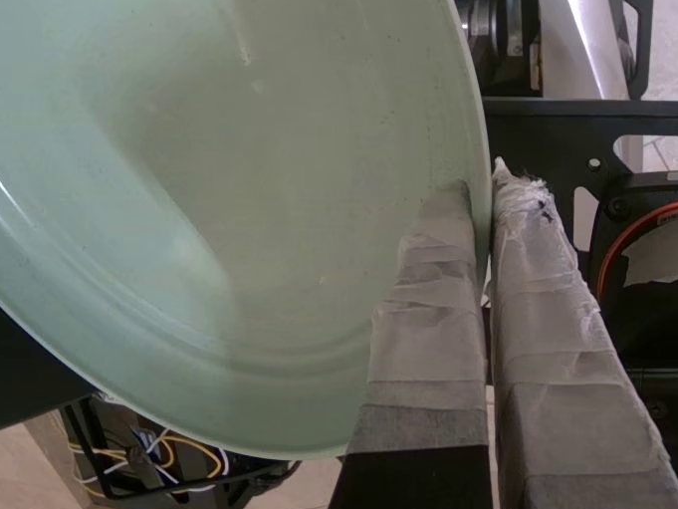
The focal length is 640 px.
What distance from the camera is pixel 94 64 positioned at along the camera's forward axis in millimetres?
207

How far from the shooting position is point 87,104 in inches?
8.44

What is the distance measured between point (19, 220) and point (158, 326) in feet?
0.18

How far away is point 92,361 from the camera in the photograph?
0.742 feet

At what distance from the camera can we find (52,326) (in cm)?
22.7

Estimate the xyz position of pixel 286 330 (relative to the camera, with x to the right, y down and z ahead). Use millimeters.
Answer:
(-16, 25, 216)

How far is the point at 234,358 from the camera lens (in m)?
0.22

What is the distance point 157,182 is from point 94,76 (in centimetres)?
3.8

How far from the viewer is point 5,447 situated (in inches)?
103.84

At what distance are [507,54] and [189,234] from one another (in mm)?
789

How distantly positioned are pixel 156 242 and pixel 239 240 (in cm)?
3.0

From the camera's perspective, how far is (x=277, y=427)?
206 millimetres

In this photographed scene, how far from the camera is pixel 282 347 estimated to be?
0.713ft

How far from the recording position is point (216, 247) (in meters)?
0.22

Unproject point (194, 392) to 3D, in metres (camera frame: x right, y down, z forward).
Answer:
(-0.047, 0.046, 0.223)

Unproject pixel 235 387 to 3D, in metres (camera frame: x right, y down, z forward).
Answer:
(-0.033, 0.044, 0.220)

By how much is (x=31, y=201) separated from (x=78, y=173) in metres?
0.02
